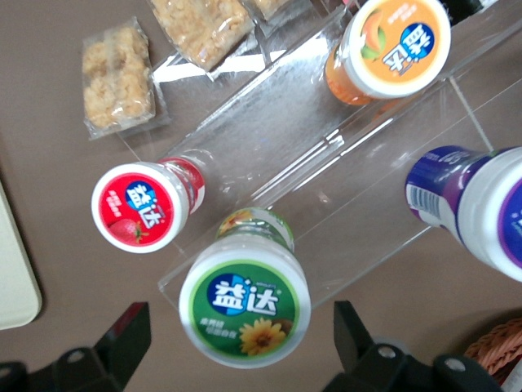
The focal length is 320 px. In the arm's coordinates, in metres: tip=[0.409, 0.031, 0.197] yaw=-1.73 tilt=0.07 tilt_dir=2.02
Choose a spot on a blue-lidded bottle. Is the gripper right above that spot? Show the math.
Blue-lidded bottle: at (481, 203)
Where the gripper would land: (244, 304)
Offset right in the image ~ 0.099 m
Offset up in the image ~ 0.053 m
Image right, in the arm's axes = (cos(yaw), sin(yaw)) = (cos(-1.73), sin(-1.73)) = (-0.159, -0.987)
Image up, in the arm's axes = (-sin(yaw), cos(yaw)) = (0.987, -0.159)
Move = offset right * image right + offset up * image up = 0.099 * (-0.159, -0.987) + 0.053 * (0.987, -0.159) = (0.037, -0.106) m
Goal = tip + move = (0.409, 0.031) + (0.037, -0.106) = (0.446, -0.075) m
Distance to move = sqrt(0.037**2 + (-0.106)**2) = 0.112 m
Lined up (within 0.02 m)? 0.112 >= 0.02, so no
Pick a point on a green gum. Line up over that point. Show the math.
Green gum: at (245, 300)
Where the gripper would land: (244, 304)
Offset right in the image ~ 0.004 m
Offset up in the image ~ 0.017 m
Image right, in the arm's axes = (cos(yaw), sin(yaw)) = (cos(-1.73), sin(-1.73)) = (-0.159, -0.987)
Image up, in the arm's axes = (-sin(yaw), cos(yaw)) = (0.987, -0.159)
Move = offset right * image right + offset up * image up = 0.004 * (-0.159, -0.987) + 0.017 * (0.987, -0.159) = (0.016, -0.007) m
Goal = tip + move = (0.409, 0.031) + (0.016, -0.007) = (0.425, 0.024) m
Distance to move = sqrt(0.016**2 + (-0.007)**2) = 0.017 m
Lined up before the move (within 0.02 m)? 0.017 < 0.02, so yes
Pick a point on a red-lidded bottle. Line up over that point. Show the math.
Red-lidded bottle: at (140, 205)
Where the gripper would land: (244, 304)
Offset right in the image ~ -0.064 m
Offset up in the image ~ 0.044 m
Image right, in the arm's axes = (cos(yaw), sin(yaw)) = (cos(-1.73), sin(-1.73)) = (-0.159, -0.987)
Image up, in the arm's axes = (-sin(yaw), cos(yaw)) = (0.987, -0.159)
Move = offset right * image right + offset up * image up = -0.064 * (-0.159, -0.987) + 0.044 * (0.987, -0.159) = (0.054, 0.056) m
Goal = tip + move = (0.409, 0.031) + (0.054, 0.056) = (0.463, 0.087) m
Distance to move = sqrt(0.054**2 + 0.056**2) = 0.078 m
Lined up before the move (within 0.02 m)? 0.078 >= 0.02, so no
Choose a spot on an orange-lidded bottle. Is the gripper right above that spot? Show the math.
Orange-lidded bottle: at (392, 50)
Where the gripper would land: (244, 304)
Offset right in the image ~ 0.079 m
Offset up in the image ~ 0.126 m
Image right, in the arm's axes = (cos(yaw), sin(yaw)) = (cos(-1.73), sin(-1.73)) = (-0.159, -0.987)
Image up, in the arm's axes = (-sin(yaw), cos(yaw)) = (0.987, -0.159)
Move = offset right * image right + offset up * image up = 0.079 * (-0.159, -0.987) + 0.126 * (0.987, -0.159) = (0.112, -0.098) m
Goal = tip + move = (0.409, 0.031) + (0.112, -0.098) = (0.521, -0.067) m
Distance to move = sqrt(0.112**2 + (-0.098)**2) = 0.149 m
Lined up (within 0.02 m)? 0.149 >= 0.02, so no
